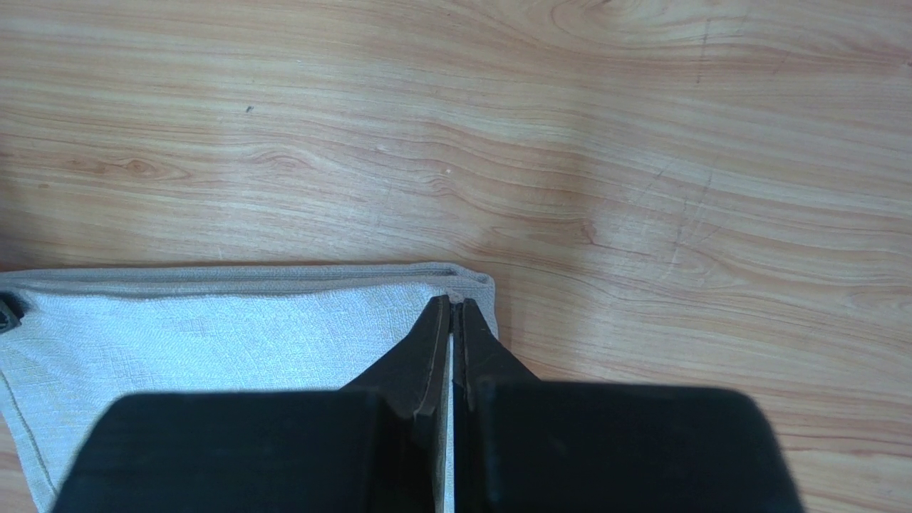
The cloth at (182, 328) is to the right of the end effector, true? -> No
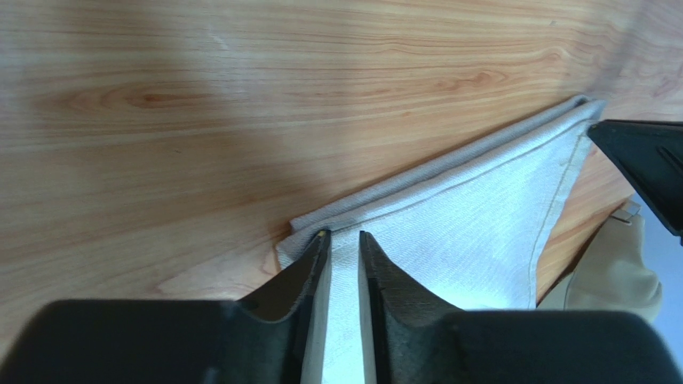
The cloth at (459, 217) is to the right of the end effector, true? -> Yes
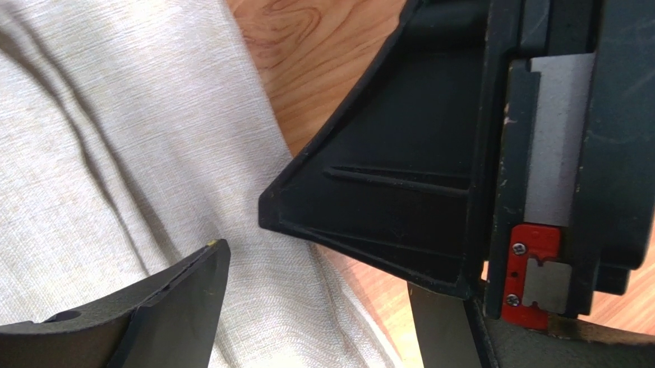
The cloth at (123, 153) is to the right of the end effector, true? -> No
